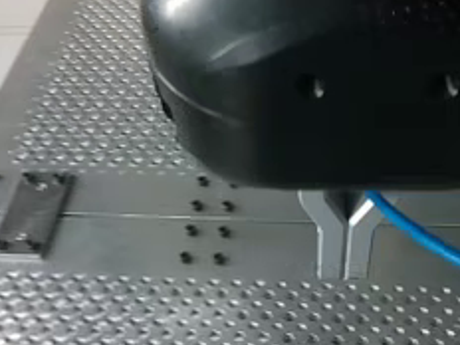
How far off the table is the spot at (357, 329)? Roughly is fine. 0 cm
